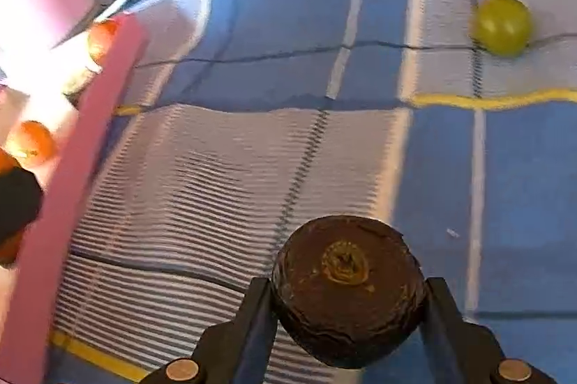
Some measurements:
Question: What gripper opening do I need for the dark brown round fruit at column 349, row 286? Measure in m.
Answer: About 0.04 m across.

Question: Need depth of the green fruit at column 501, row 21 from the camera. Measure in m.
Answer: It's about 0.20 m away.

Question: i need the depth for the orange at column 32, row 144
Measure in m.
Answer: 0.24 m from the camera.

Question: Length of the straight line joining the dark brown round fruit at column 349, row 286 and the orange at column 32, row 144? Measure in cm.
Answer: 26 cm

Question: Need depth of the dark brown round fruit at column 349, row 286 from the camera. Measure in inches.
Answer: The camera is 4 in from the dark brown round fruit at column 349, row 286.

